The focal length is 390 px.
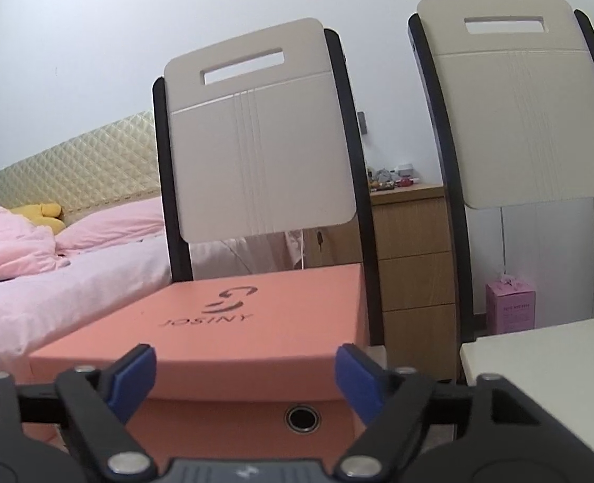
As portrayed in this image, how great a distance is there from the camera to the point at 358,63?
134.8 cm

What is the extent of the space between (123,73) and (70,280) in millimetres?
1379

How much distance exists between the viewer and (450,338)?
103.2 centimetres

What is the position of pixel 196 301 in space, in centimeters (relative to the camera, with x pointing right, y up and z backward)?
(-11.9, -7.2, -45.5)

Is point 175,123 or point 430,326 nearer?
point 175,123

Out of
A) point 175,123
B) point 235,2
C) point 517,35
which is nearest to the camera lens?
point 517,35

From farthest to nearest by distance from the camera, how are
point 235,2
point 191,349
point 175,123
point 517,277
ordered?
point 235,2 → point 517,277 → point 175,123 → point 191,349

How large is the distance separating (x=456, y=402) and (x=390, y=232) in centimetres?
94.9

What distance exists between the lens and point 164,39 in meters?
1.467

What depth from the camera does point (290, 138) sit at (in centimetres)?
58.5

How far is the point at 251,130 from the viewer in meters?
0.600

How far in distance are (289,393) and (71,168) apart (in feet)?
5.484

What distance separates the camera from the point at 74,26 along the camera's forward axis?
1.541m

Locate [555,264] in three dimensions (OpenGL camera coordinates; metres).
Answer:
(0.698, -0.052, -0.891)

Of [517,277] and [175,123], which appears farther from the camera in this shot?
[517,277]

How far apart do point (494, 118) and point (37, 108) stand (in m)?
2.034

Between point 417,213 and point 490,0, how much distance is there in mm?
588

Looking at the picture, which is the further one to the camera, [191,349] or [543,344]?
[543,344]

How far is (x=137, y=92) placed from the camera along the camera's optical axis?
4.978 ft

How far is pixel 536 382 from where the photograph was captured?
35.7cm

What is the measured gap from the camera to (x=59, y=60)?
62.17 inches

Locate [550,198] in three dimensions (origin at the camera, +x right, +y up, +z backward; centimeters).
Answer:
(37.4, 6.5, -48.8)

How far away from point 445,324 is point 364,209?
629 mm
